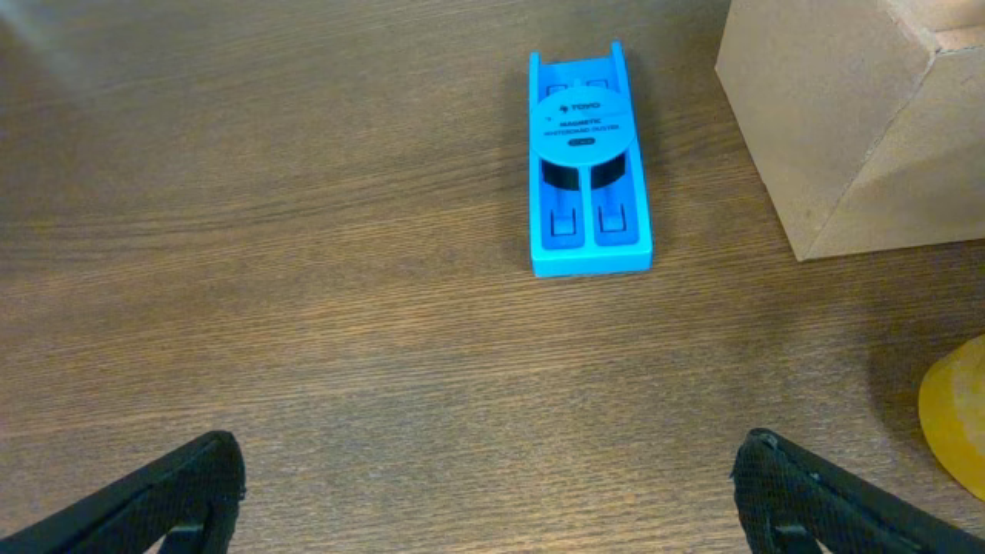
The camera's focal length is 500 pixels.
If a reach ended at the blue magnetic whiteboard duster instead of the yellow tape roll, which way must the arm go to fix it, right or left?
1) right
2) left
=> 1)
If the blue magnetic whiteboard duster is going to bump into the yellow tape roll by moving sideways, it has to move which way in the picture, left or right?
1) left
2) right
=> 2)
If this photo were flipped upside down, would the blue magnetic whiteboard duster appear below the yellow tape roll?
1) yes
2) no
=> 1)
